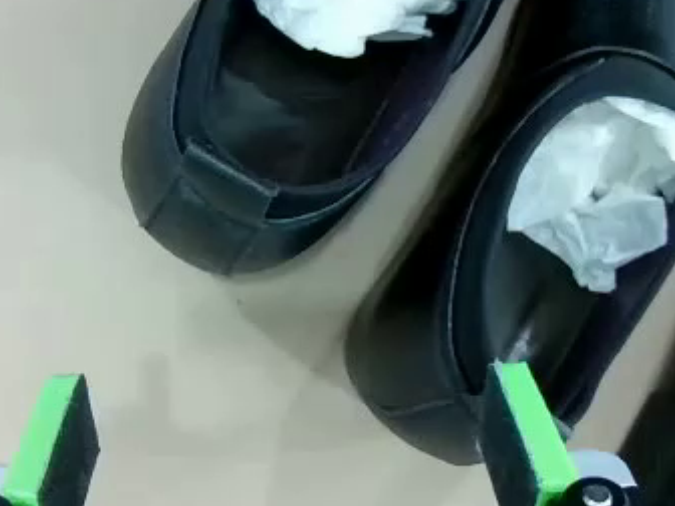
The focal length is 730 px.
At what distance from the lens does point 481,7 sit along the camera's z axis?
8.38 inches

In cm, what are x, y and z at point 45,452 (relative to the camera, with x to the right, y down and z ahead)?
(-4.5, 3.2, 10.7)

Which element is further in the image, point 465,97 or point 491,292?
point 465,97

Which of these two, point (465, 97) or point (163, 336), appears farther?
point (465, 97)

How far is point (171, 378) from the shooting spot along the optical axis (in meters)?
0.254

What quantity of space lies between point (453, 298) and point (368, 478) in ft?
0.350

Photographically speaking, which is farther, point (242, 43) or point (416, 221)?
point (416, 221)

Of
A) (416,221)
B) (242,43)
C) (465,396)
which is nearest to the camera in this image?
(465,396)

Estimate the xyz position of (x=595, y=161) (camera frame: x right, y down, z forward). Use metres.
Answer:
(0.080, -0.027, 0.216)

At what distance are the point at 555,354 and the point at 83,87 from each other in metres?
0.186

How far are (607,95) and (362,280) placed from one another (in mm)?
114

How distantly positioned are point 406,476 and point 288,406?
55 mm

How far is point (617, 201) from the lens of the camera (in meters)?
0.220

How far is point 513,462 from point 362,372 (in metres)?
0.117

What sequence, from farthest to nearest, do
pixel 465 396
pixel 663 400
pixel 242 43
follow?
1. pixel 663 400
2. pixel 242 43
3. pixel 465 396

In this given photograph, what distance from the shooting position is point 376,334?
223 millimetres

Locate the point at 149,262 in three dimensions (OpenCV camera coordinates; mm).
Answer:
(-66, 4, 254)

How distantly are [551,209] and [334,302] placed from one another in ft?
0.284

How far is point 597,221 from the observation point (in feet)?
0.740

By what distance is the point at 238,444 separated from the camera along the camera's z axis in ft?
0.847

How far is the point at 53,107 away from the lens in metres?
0.248

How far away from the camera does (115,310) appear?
9.86 inches

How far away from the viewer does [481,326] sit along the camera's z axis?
193 mm
